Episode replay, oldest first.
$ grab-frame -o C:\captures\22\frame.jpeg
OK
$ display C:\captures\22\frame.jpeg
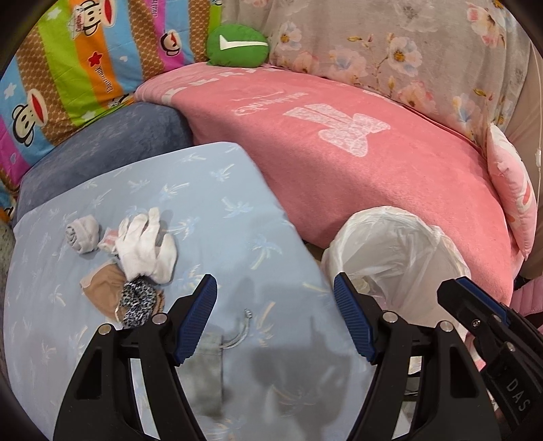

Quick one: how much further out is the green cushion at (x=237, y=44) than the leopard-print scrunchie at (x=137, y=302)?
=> 61.7 centimetres
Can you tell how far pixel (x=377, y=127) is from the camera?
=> 46.3 centimetres
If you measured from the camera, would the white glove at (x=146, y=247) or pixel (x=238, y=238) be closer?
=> the white glove at (x=146, y=247)
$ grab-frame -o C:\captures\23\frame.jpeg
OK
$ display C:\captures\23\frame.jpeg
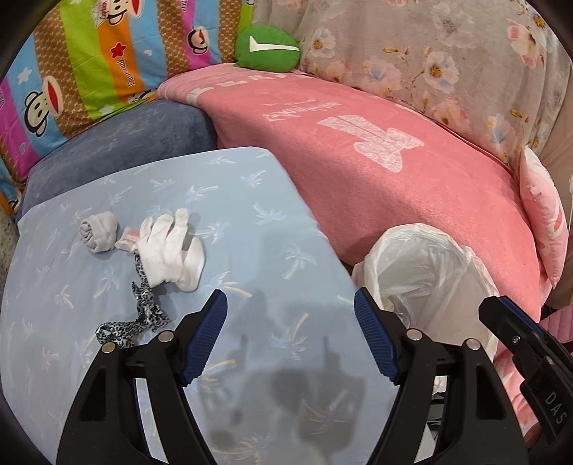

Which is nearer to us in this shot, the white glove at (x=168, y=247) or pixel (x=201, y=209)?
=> the white glove at (x=168, y=247)
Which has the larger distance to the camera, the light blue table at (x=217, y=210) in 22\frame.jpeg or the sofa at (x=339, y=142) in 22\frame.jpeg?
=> the sofa
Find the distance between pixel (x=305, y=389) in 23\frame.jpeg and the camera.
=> 17.1 centimetres
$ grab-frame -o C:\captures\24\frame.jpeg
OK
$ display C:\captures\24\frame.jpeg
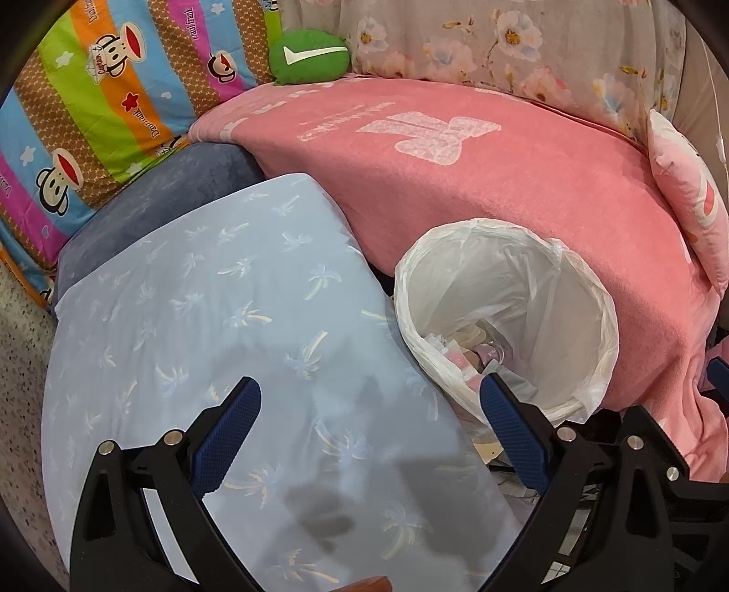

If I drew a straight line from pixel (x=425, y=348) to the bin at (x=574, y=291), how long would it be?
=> 22.4 centimetres
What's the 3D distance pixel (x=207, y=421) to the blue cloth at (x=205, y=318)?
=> 25.7 centimetres
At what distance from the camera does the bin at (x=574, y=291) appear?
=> 28.5 centimetres
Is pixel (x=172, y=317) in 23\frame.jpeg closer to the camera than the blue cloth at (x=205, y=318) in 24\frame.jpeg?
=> yes
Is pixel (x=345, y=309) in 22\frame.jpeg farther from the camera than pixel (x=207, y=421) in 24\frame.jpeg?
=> yes
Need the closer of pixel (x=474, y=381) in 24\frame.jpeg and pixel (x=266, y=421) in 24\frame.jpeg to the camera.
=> pixel (x=266, y=421) in 24\frame.jpeg
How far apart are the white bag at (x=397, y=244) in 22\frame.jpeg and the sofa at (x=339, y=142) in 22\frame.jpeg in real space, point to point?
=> 22.6 centimetres
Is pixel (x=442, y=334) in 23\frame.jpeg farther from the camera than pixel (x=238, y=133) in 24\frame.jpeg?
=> no
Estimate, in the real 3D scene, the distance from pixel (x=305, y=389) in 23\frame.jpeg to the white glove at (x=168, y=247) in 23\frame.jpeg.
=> 20.9 centimetres
